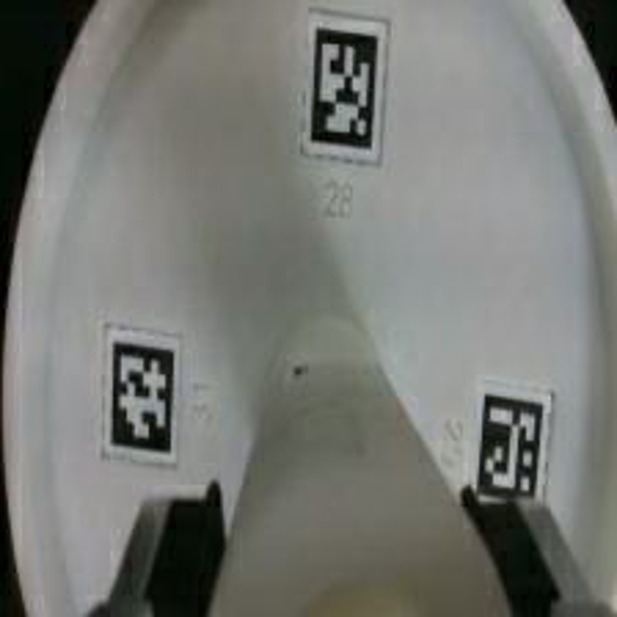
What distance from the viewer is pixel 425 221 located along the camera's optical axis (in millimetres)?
145

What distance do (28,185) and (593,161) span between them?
176 millimetres

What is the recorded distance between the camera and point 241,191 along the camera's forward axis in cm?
14.5

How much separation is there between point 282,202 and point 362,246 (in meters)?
0.03

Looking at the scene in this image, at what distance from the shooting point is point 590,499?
0.15 meters

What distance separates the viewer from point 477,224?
0.476ft

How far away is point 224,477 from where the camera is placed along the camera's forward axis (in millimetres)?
151

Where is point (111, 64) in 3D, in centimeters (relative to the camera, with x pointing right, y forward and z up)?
(-6.3, 13.7, 4.2)

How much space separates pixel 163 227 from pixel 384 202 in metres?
0.07

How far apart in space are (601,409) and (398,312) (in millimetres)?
72

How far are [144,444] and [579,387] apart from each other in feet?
0.49

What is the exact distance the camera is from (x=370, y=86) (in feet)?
0.47

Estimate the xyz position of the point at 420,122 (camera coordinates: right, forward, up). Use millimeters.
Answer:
(35, 143, 33)

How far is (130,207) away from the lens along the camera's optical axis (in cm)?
14.5

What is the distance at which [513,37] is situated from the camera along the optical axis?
0.460ft

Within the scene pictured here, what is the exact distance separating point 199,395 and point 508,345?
0.10 meters

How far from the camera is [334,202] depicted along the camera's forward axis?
0.14m

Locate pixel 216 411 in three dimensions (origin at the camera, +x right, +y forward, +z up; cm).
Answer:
(-3.3, 14.9, -2.1)
